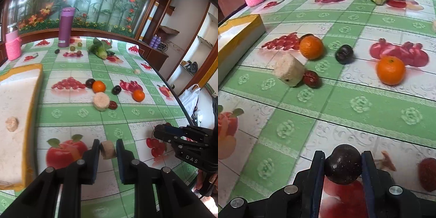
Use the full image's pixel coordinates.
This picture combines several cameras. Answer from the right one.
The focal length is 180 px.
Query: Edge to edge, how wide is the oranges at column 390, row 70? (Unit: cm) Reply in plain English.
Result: To fit around the oranges at column 390, row 70, the fingers should spread 3.5 cm.
